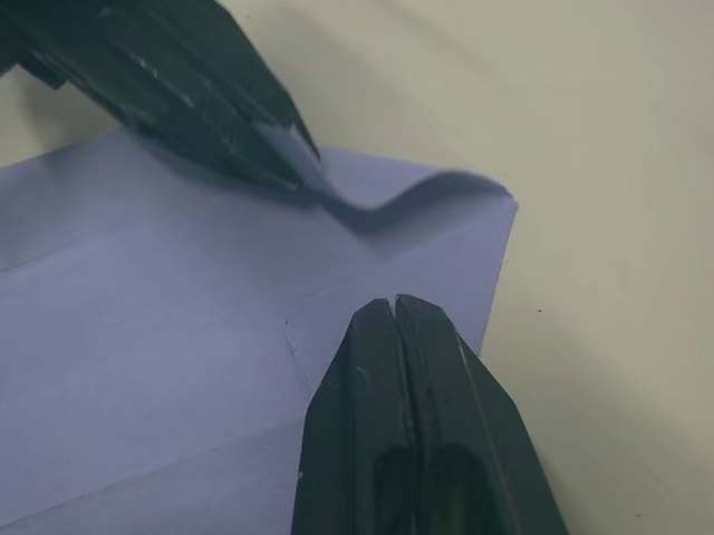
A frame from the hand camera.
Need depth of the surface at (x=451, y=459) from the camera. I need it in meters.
0.058 m

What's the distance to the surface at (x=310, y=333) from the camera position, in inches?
3.9 in

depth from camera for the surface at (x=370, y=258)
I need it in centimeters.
10.6 cm

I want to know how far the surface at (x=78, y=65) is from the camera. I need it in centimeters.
8.6 cm

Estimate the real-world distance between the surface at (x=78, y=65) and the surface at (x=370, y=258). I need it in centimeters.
7.3 cm

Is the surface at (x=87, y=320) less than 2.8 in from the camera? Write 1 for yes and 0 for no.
0

